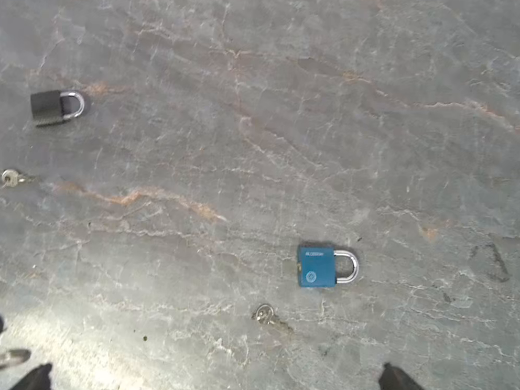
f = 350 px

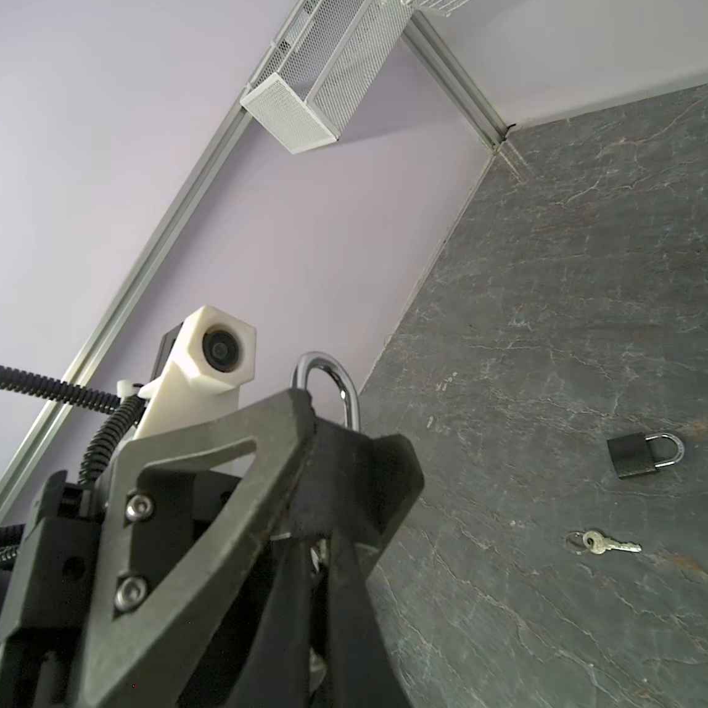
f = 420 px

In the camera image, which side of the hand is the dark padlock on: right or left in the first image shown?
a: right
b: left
b
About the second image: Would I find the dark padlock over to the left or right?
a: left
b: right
b
